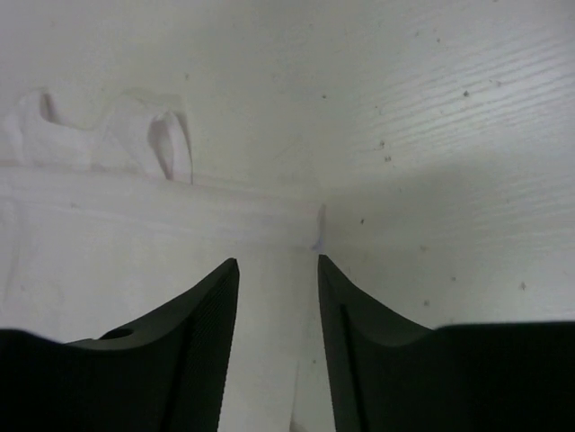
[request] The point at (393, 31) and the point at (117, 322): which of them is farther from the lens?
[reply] the point at (117, 322)
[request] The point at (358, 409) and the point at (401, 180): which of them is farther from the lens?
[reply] the point at (401, 180)
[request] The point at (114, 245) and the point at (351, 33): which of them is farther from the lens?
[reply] the point at (114, 245)
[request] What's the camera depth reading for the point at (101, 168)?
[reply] about 26.1cm
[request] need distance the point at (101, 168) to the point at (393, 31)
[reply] about 21.8cm
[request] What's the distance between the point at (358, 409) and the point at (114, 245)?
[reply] about 25.2cm
